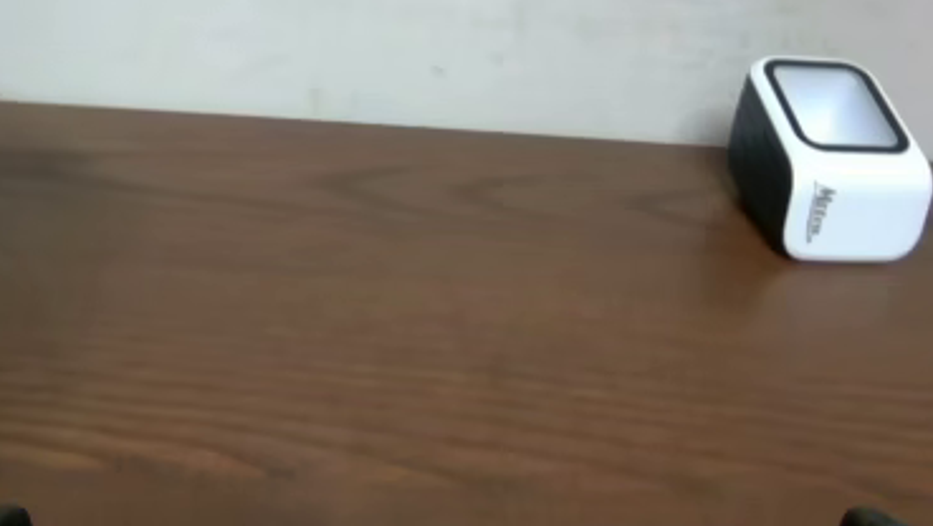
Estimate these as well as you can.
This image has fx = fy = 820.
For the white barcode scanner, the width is 11.3 cm.
